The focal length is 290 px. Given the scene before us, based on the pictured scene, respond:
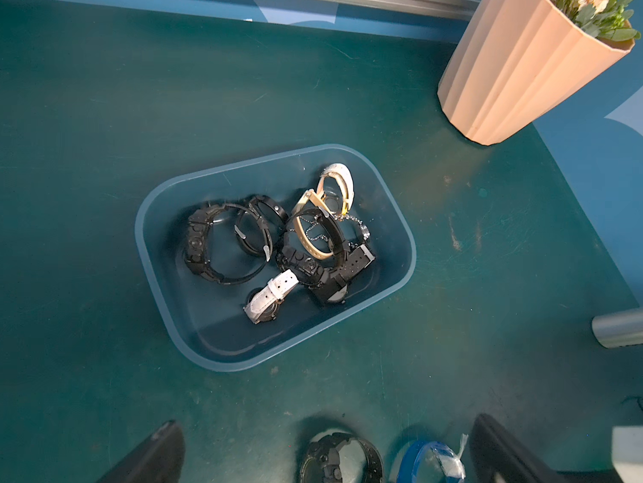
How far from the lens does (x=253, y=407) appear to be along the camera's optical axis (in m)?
0.26

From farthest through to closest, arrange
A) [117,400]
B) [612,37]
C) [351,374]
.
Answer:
[612,37], [351,374], [117,400]

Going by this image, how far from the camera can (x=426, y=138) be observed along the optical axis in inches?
18.00

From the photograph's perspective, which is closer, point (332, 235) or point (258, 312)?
point (258, 312)

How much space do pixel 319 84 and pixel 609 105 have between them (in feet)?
1.62

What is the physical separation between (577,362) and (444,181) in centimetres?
30.7

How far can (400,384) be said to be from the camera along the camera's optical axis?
1.006 ft

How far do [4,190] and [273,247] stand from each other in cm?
23.6

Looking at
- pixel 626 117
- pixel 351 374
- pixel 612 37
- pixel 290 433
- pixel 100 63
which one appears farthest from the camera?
pixel 626 117

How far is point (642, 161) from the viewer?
462 mm

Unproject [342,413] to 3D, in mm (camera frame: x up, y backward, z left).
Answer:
(-160, -278, -21)

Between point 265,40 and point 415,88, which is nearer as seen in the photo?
point 265,40

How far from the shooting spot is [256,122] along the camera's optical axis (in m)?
0.37

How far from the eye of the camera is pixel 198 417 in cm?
24.3

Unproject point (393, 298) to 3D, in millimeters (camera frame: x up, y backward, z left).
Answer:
(-65, -341, -88)

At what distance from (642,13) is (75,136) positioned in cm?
77.3

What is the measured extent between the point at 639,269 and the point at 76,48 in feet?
2.84

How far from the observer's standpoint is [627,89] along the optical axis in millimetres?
462

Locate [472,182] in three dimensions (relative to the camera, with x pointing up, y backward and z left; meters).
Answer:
(0.086, -0.457, -0.242)

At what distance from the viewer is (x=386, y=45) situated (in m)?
0.51

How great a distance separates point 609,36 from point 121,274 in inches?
24.59

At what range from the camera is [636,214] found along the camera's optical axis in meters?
0.48

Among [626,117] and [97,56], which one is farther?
[626,117]
